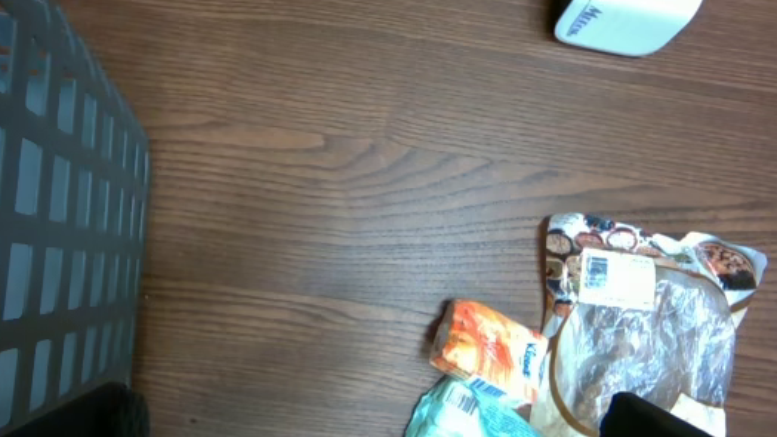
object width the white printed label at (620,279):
4.9 cm.
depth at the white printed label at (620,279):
34.1 cm.
